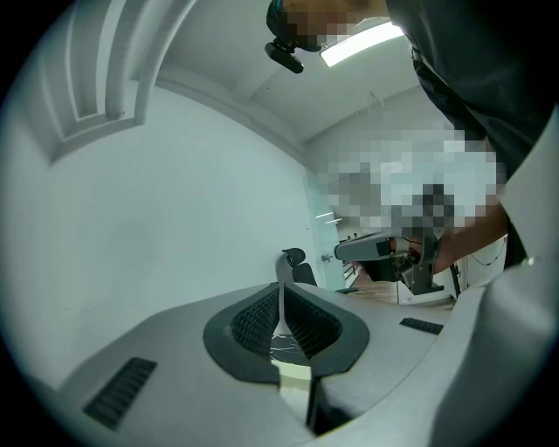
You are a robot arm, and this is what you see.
What's the z-distance of the spot at pixel 217,113 from the camera? -> 101.3 cm
I'm trying to tell which is farther from the camera, the spot at pixel 302,126 or the spot at pixel 184,226. -> the spot at pixel 302,126
When you look at this picture and think about how far things are from the camera, which would you say is nearer, the spot at pixel 244,192 or the spot at pixel 333,278? -> the spot at pixel 244,192
What is the distance between the camera and the spot at pixel 326,243? -> 198.1 cm
Work out how far the spot at pixel 177,186 is from the camera's viewpoint. -> 70.3 cm
